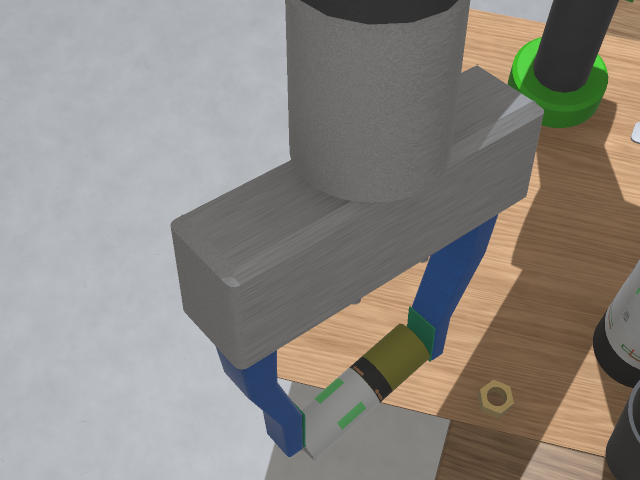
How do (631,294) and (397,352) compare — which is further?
(631,294)

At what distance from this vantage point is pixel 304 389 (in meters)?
1.790

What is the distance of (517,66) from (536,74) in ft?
0.069

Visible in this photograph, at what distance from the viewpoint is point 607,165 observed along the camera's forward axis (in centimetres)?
92.3

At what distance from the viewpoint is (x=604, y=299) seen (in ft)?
2.810

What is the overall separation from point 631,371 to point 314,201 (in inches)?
21.76

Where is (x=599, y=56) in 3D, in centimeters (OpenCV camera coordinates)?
(27.3, -17.9, 94.3)

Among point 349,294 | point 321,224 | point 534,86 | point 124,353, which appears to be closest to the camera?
point 321,224

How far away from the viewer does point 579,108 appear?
36.04 inches

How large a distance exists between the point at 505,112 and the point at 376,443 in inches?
57.09

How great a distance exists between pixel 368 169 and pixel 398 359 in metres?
0.147

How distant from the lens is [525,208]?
90.0 cm

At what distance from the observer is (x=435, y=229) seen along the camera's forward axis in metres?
0.356

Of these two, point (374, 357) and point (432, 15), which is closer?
point (432, 15)

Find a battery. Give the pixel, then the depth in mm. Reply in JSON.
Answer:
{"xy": [361, 388], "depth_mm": 424}

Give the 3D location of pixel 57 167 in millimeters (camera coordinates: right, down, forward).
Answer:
(-549, -152, 2018)

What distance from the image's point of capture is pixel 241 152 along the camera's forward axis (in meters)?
2.037

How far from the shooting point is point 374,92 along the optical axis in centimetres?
28.3
